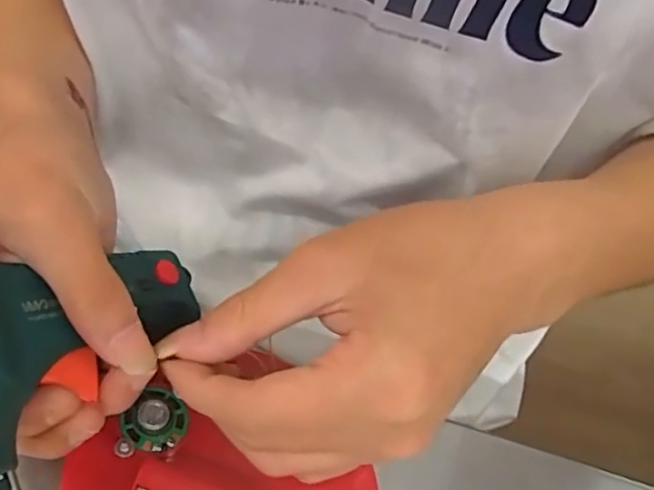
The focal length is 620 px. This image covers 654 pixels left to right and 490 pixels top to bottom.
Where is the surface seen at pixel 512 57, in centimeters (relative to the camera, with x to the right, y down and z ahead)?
(6.5, -7.0, 26.9)

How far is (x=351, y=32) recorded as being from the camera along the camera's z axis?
281 mm

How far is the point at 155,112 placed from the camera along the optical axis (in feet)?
1.175

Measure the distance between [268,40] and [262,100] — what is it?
0.042 meters

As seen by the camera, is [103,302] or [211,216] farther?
[211,216]

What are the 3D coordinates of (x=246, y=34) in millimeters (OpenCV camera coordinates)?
(-40, -95, 293)

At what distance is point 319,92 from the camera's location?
1.043 feet

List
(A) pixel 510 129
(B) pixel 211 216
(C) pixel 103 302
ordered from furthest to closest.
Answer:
(B) pixel 211 216, (A) pixel 510 129, (C) pixel 103 302

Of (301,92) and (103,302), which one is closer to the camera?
(103,302)

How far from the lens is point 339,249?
0.697ft

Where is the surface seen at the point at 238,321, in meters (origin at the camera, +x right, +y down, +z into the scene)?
(-0.031, 0.026, 0.207)

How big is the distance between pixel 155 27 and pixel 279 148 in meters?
0.089

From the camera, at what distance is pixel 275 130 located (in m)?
0.340

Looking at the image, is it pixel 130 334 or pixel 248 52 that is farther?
pixel 248 52

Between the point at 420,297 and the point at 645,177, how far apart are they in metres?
0.156

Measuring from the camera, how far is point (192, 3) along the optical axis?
287 mm

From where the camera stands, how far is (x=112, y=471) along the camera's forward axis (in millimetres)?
225

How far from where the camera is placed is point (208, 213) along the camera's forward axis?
1.255 ft

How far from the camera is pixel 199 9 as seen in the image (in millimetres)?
289

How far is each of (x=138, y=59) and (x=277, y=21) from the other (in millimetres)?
96

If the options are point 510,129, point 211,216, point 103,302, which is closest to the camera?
point 103,302

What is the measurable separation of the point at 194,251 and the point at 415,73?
16.7cm

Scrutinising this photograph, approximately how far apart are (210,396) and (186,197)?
0.210 metres
